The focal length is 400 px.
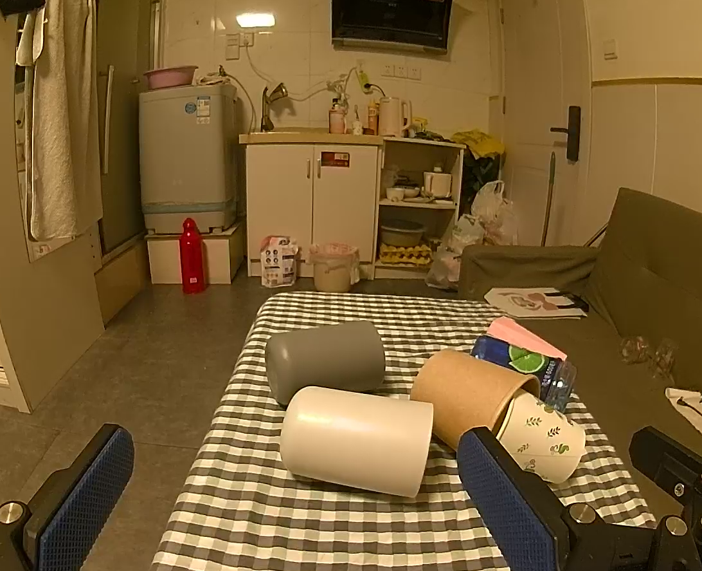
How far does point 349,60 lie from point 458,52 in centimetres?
73.4

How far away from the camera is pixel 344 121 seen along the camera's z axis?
2.09 meters

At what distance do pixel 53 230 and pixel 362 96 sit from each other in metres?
1.93

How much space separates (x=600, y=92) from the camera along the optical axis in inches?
50.55

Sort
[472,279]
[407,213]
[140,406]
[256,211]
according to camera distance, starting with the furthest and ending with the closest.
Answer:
[407,213]
[256,211]
[472,279]
[140,406]

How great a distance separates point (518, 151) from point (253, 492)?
2.31 meters

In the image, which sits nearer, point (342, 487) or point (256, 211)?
point (342, 487)

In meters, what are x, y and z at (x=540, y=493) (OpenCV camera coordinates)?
(0.045, 0.045, 0.073)

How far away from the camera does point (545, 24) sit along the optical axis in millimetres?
1564

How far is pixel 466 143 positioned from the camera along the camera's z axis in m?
2.19

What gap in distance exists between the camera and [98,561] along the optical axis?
21.39 inches

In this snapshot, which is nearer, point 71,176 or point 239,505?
point 239,505

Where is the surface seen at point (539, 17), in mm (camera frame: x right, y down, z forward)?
(1074, -1449, 1597)

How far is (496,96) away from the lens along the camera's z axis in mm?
2268

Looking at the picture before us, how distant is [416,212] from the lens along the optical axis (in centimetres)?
235.4

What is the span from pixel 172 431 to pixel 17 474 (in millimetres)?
486

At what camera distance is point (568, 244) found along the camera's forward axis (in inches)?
64.45

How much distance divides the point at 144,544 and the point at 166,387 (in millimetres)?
615

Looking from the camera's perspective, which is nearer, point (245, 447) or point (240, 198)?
point (245, 447)

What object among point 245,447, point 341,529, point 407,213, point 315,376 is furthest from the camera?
point 407,213

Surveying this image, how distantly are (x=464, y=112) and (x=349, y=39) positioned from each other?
868 millimetres

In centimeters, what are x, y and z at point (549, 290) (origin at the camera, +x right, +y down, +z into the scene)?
(72.7, 0.4, 131.7)

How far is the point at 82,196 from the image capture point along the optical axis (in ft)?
3.94
